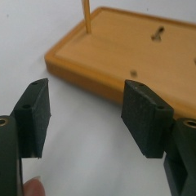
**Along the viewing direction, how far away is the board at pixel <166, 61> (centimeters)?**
19.1 cm

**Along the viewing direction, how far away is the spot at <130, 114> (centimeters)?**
10.1 cm

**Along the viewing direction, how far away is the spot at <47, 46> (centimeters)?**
20.2 cm

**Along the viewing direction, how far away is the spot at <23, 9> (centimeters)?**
22.4 cm

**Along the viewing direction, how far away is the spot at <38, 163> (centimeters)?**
13.7 cm

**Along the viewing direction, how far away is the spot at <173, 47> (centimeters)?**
20.6 cm

